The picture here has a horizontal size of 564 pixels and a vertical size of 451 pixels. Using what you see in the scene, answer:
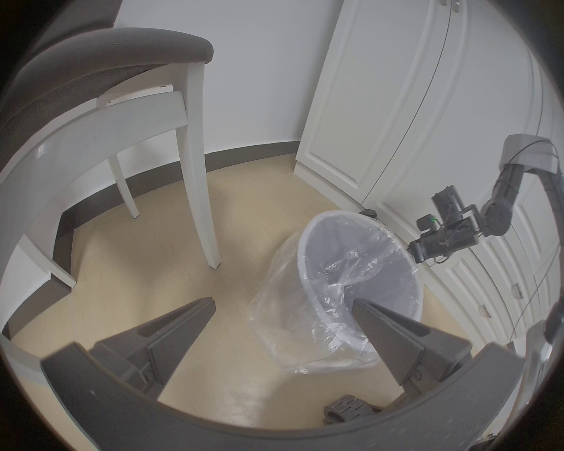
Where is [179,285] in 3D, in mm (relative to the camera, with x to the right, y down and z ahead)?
(-262, 153, 326)

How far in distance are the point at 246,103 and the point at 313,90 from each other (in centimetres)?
47.1

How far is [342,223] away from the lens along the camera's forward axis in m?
0.252

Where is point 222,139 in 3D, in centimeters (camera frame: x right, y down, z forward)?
(-27.0, -39.6, 60.8)

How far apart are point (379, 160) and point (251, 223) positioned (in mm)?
523

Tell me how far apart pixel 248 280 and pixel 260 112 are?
29.36 inches

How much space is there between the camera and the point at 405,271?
0.216 metres

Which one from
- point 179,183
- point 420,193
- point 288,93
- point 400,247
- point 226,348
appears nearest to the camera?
point 400,247

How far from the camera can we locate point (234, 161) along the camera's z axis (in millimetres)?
740

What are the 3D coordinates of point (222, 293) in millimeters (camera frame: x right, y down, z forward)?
(-148, 169, 347)

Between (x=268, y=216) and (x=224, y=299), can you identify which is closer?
(x=224, y=299)

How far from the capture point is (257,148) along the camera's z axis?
0.787m

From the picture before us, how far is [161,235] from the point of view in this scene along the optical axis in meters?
0.400

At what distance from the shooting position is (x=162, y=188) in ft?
1.747

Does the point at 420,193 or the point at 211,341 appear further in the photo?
the point at 420,193

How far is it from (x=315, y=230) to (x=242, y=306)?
26.4 centimetres

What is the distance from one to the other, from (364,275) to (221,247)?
38.2cm

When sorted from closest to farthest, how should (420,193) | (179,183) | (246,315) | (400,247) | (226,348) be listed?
1. (400,247)
2. (226,348)
3. (246,315)
4. (420,193)
5. (179,183)

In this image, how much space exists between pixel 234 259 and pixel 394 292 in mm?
392

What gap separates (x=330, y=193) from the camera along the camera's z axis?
2.323ft

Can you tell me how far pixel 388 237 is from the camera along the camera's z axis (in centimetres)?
25.1

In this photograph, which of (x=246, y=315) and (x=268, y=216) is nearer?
(x=246, y=315)

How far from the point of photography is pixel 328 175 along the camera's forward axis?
65.7cm
